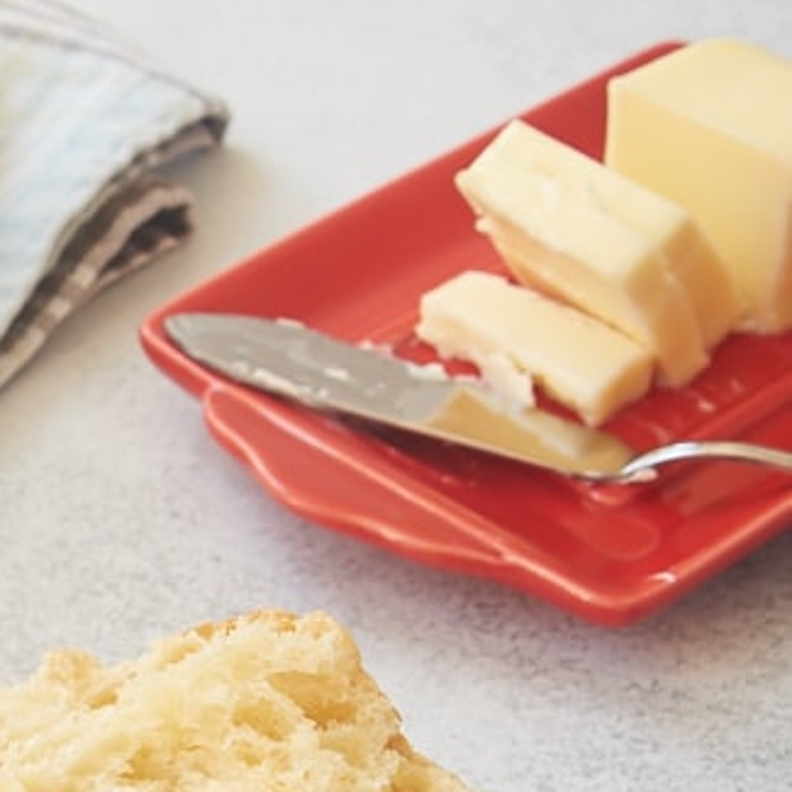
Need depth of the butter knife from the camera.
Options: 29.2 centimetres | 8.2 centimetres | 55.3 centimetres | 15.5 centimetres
55.3 centimetres
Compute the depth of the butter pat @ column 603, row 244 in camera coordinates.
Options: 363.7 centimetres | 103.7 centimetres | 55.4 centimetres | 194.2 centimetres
55.4 centimetres
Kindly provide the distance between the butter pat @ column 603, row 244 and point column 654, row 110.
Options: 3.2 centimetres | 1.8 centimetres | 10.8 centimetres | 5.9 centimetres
3.2 centimetres
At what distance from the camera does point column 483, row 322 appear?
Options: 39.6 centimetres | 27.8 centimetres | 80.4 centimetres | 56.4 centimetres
56.4 centimetres
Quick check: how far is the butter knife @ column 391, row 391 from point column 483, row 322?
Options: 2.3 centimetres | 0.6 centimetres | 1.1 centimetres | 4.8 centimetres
2.3 centimetres
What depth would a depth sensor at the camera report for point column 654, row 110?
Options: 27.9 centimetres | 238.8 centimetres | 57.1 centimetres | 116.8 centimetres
57.1 centimetres
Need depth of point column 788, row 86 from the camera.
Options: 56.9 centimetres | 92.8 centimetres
56.9 centimetres
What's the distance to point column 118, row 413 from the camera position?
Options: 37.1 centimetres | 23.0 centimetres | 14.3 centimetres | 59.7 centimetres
59.7 centimetres
